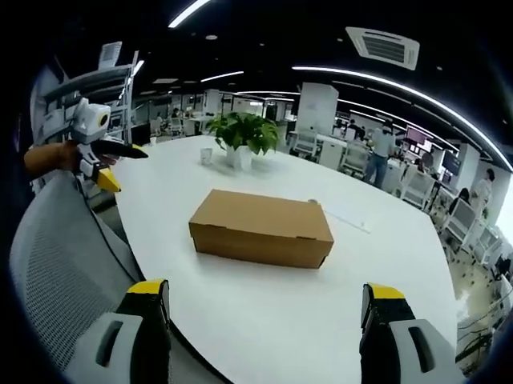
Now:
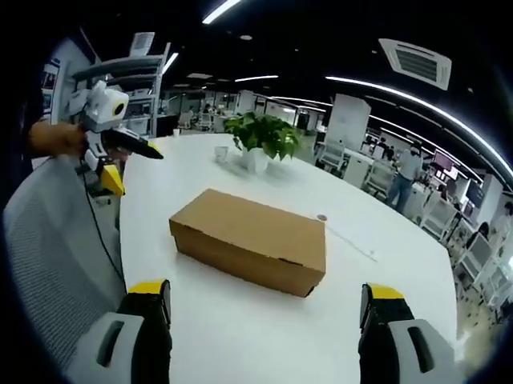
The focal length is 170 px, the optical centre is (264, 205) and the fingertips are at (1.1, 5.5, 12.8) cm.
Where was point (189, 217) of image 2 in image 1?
[205, 217]
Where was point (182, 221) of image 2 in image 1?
[201, 221]
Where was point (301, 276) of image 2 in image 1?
[314, 249]
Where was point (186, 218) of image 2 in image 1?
[205, 218]
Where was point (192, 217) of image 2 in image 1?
[209, 216]
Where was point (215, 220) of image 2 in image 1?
[231, 215]
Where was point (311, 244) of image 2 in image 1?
[314, 222]
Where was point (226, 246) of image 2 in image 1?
[248, 236]
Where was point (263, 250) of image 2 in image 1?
[280, 233]
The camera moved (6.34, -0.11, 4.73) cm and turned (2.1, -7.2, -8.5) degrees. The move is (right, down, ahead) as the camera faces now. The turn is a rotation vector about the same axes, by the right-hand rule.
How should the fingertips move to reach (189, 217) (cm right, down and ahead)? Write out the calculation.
Match in image 1: (205, 217)
Lens distortion: too large to triangulate
Depth by eye ~ 30.4 cm
Right of the camera ~ -14.5 cm
Down from the camera ~ 2.3 cm
Offset = (right, down, depth) - fingertips = (-14.5, 2.3, 30.4) - (1.1, 5.5, 12.8) = (-15.6, -3.2, 17.6) cm
Is that point where the fingertips would close? no
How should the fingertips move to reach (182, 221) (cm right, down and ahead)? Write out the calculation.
Match in image 1: (201, 221)
Lens distortion: too large to triangulate
Depth by eye ~ 28.8 cm
Right of the camera ~ -15.3 cm
Down from the camera ~ 3.0 cm
Offset = (right, down, depth) - fingertips = (-15.3, 3.0, 28.8) - (1.1, 5.5, 12.8) = (-16.4, -2.5, 16.0) cm
Is that point where the fingertips would close? no
